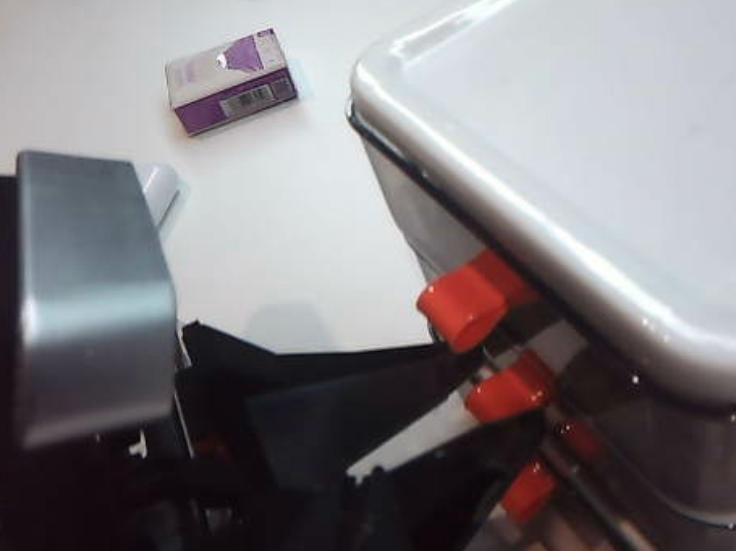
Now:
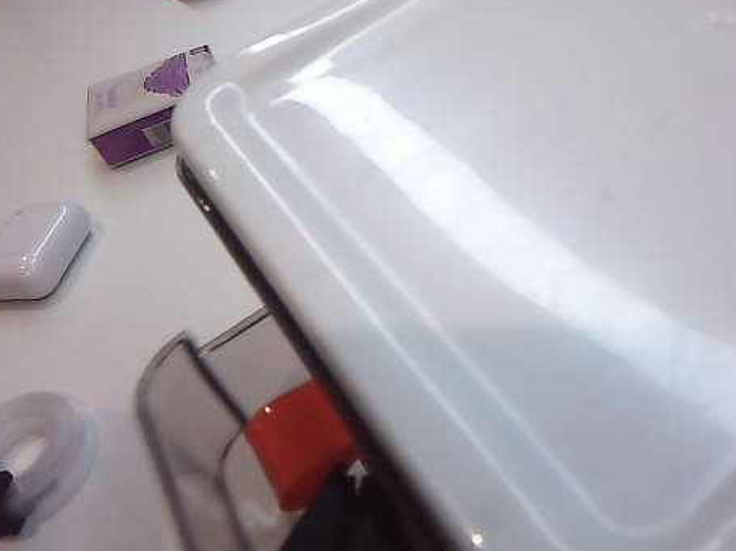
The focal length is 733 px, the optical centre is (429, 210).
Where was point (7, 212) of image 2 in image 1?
hidden
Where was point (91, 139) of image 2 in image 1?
[174, 109]
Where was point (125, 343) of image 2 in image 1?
[223, 281]
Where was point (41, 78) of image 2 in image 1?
[107, 58]
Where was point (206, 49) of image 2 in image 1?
[271, 32]
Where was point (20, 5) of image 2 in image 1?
out of view
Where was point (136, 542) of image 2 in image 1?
hidden
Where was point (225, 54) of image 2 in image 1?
[282, 37]
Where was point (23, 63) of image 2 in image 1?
[87, 44]
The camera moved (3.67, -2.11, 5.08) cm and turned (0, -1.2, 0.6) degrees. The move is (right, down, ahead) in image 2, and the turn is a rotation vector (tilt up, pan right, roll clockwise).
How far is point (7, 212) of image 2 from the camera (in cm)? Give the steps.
Same point in image 1: hidden, so can't triangulate
Depth by eye ≈ 41.1 cm
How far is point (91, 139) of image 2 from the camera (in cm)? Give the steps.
Same point in image 1: (174, 109)
Lens distortion: small
Corrected for the turn = (174, 109) rotated by (0, 1.2, -0.6) degrees = (190, 112)
Parallax in x = 190 − 91 = 99 px
Pixels from centre = 190 − 429 = -239 px
Depth = (focal length × move right − pixels from centre × move ahead) / parallax = (733 × 3.67 − (-239) × 5.08) / 99 = (2690.11 − (-1214.12)) / 99 = 3904.23 / 99 = 39.4 cm
